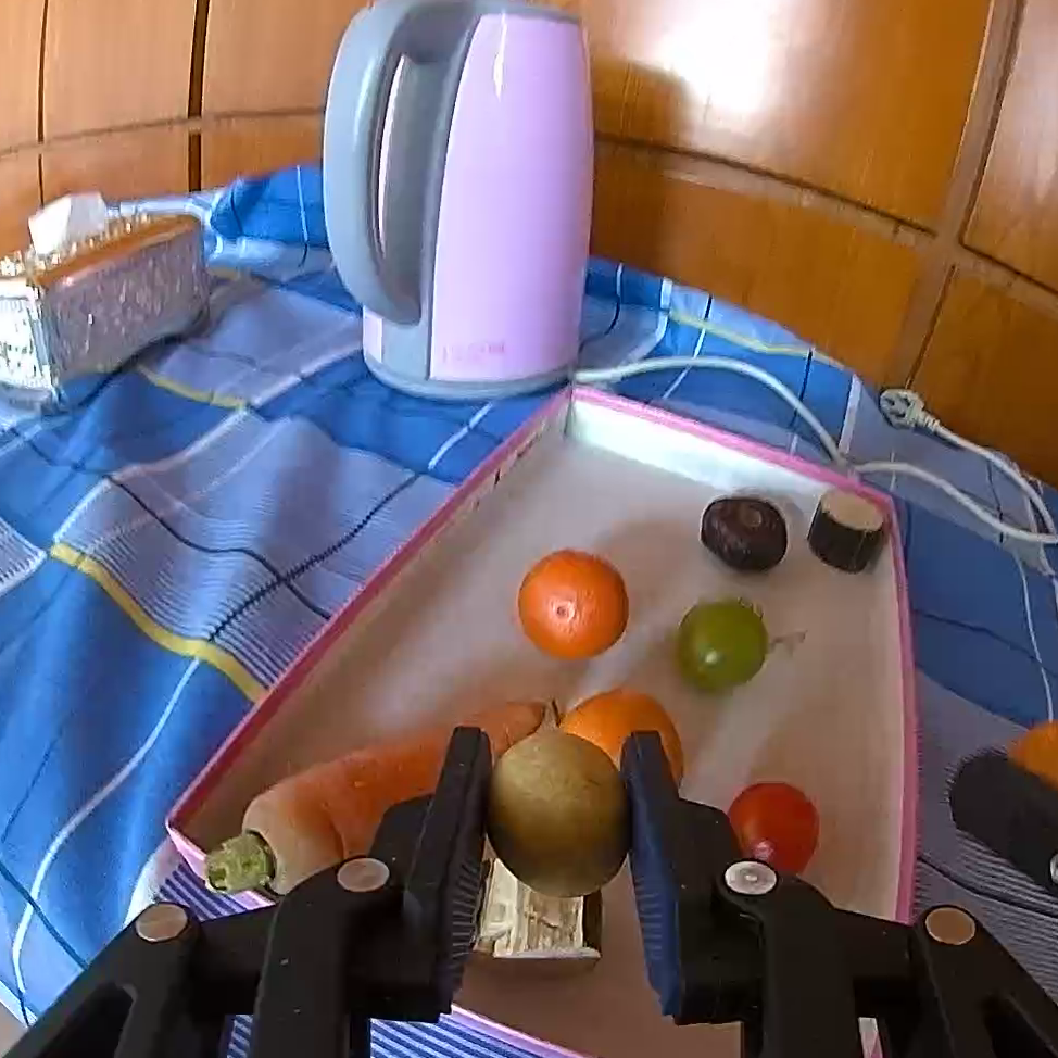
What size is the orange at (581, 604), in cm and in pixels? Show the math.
Real size ≈ 3.7 cm
Endpoints: (517, 604), (627, 604)
Size in pixels = 627 - 517 = 110 px
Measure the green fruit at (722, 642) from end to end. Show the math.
Real size ≈ 3.2 cm
Endpoints: (722, 601), (722, 691)
Size in pixels = 691 - 601 = 90 px
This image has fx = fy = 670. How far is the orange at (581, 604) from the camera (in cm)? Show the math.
Depth = focal length * real size / size in pixels = 670 * 3.7 / 110 = 22.5 cm
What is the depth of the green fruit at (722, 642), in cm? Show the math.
Depth = focal length * real size / size in pixels = 670 * 3.2 / 90 = 23.8 cm
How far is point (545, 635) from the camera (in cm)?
22.6
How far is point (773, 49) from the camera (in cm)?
37.5
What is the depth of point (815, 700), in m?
0.244
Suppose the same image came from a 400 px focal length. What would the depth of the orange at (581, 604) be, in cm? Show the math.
Depth = focal length * real size / size in pixels = 400 * 3.7 / 110 = 13.5 cm
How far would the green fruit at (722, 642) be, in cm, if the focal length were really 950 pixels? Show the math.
Depth = focal length * real size / size in pixels = 950 * 3.2 / 90 = 33.8 cm
